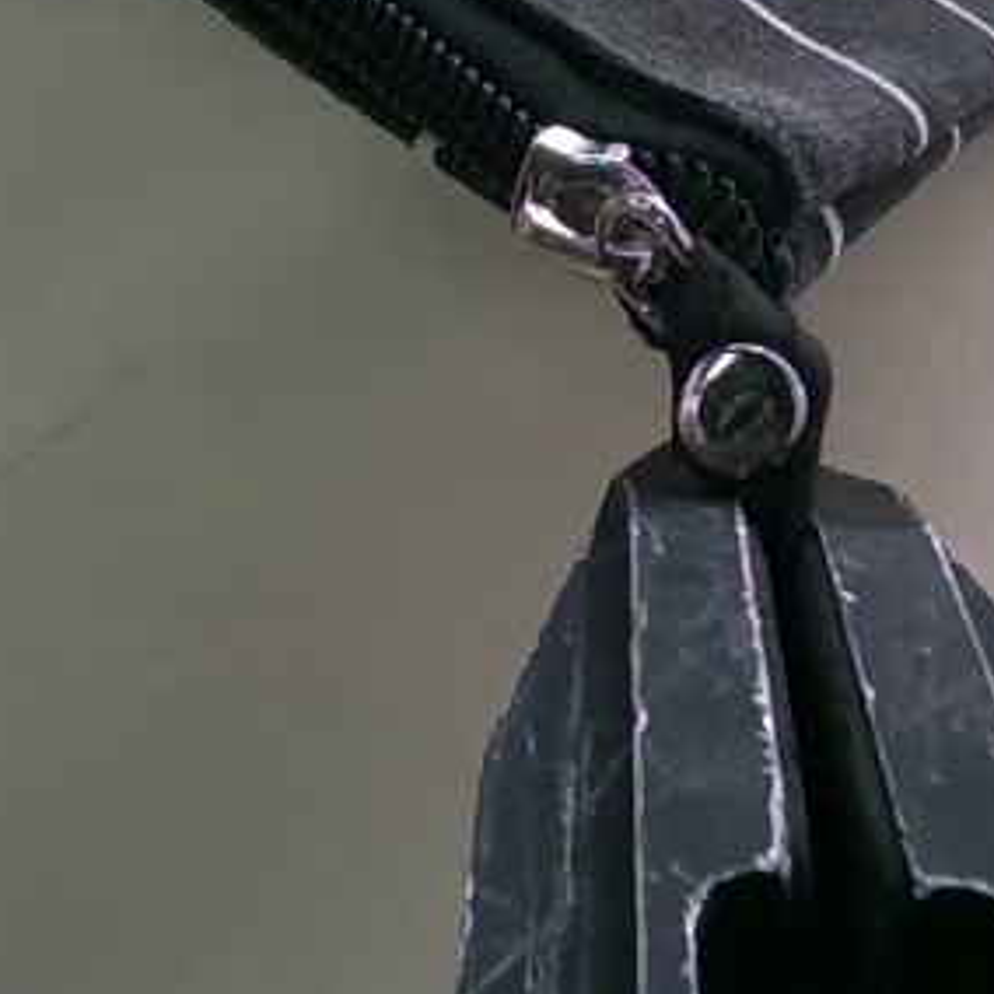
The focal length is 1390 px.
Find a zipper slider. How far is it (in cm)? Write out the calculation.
Pixel: (586, 201)
Edge pixels: (530, 158), (674, 264)
Span in pixels = √((674 - 530)² + (264 - 158)²) = 179 px
Physical span ≈ 1.2 cm
Depth = focal length × physical span / span in pixels = 1390 × 1.2 / 179 = 9.3 cm
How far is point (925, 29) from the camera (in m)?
0.15
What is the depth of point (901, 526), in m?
0.08
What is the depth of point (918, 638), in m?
0.07
